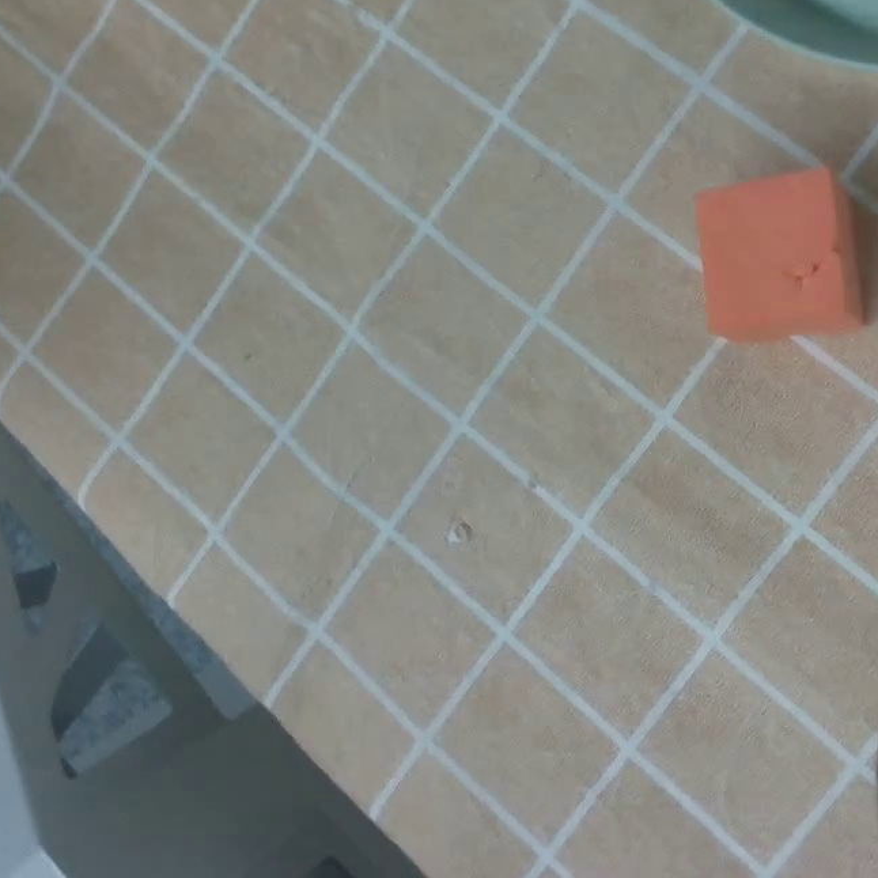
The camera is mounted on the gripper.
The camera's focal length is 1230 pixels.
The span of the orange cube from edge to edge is 36mm.
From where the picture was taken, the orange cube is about 301mm away.
